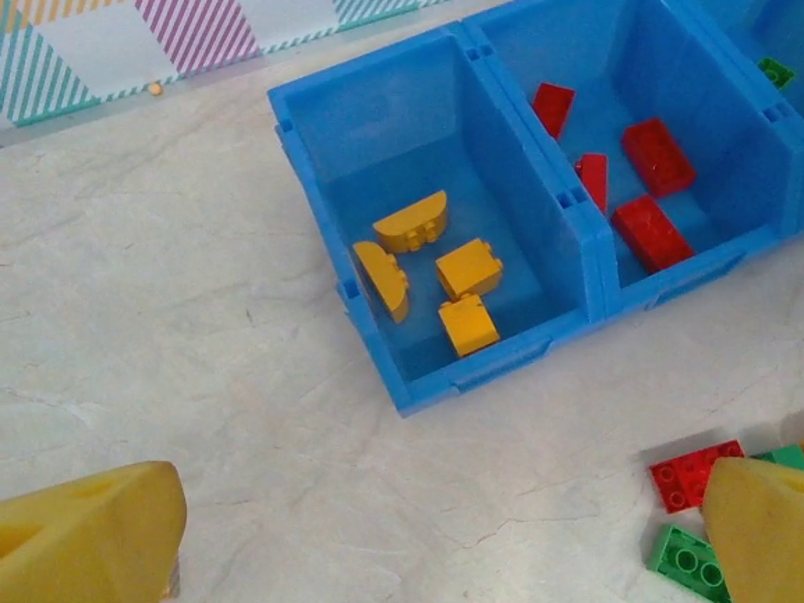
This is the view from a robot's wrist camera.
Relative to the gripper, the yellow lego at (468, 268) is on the right.
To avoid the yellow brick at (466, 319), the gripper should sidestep left.
